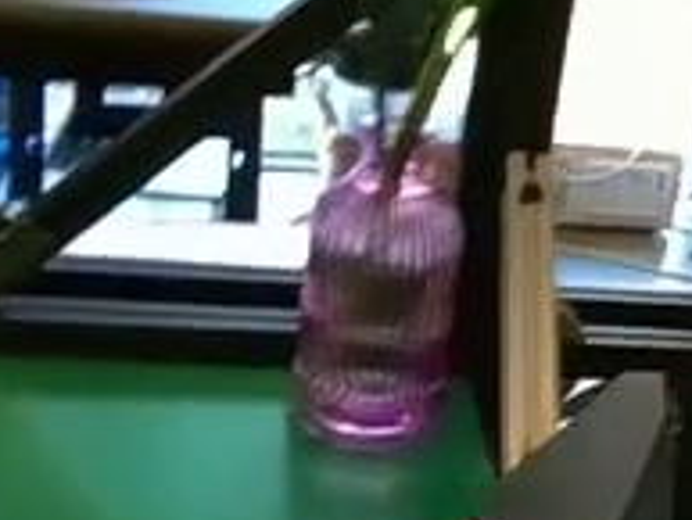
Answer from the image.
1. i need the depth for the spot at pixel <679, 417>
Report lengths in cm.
58.8 centimeters
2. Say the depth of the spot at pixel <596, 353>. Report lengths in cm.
56.7 centimeters
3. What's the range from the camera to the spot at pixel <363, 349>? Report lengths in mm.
504 millimeters
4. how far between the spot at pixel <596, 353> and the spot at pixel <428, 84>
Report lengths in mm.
175 millimeters
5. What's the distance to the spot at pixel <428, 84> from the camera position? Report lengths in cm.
47.3 centimeters
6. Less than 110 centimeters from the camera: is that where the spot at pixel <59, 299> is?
Yes
